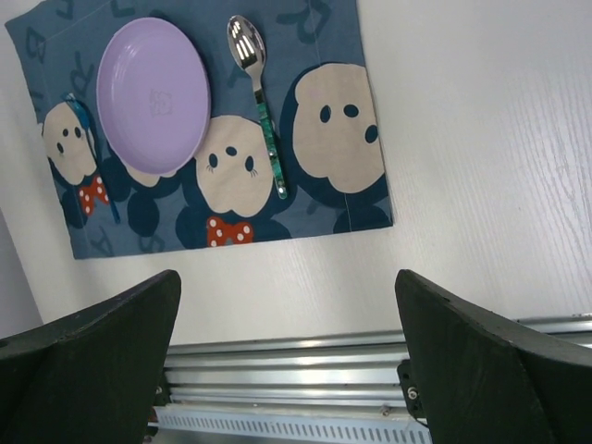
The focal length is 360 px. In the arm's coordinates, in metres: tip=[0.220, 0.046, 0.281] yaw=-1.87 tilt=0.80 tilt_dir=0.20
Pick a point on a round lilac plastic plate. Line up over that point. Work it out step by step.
Round lilac plastic plate: pixel (153, 92)
Going straight down, the gripper lands at: (401, 201)
Offset right in the image ≈ -0.341 m
Offset up in the image ≈ 0.133 m
Image right, in the arm's axes = (cos(yaw), sin(yaw)) = (cos(-1.87), sin(-1.87)) = (-0.295, -0.956)
Image up, in the arm's axes = (-sin(yaw), cos(yaw)) = (0.956, -0.295)
Move = offset right * image right + offset up * image up = -0.341 * (-0.295, -0.956) + 0.133 * (0.956, -0.295) = (0.228, 0.287) m
Target = tip + move = (0.220, 0.046) + (0.228, 0.287) = (0.448, 0.333) m
Length of the move = sqrt(0.228^2 + 0.287^2) = 0.367 m
Lined up before the move (within 0.02 m)? 0.367 >= 0.02, so no
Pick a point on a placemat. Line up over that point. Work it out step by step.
Placemat: pixel (220, 201)
Going straight down, the gripper lands at: (401, 201)
Offset right in the image ≈ -0.238 m
Offset up in the image ≈ -0.014 m
Image right, in the arm's axes = (cos(yaw), sin(yaw)) = (cos(-1.87), sin(-1.87)) = (-0.295, -0.956)
Image up, in the arm's axes = (-sin(yaw), cos(yaw)) = (0.956, -0.295)
Move = offset right * image right + offset up * image up = -0.238 * (-0.295, -0.956) + (-0.014) * (0.956, -0.295) = (0.057, 0.232) m
Target = tip + move = (0.220, 0.046) + (0.057, 0.232) = (0.277, 0.278) m
Length of the move = sqrt(0.057^2 + 0.232^2) = 0.239 m
Lined up before the move (within 0.02 m)? 0.239 >= 0.02, so no
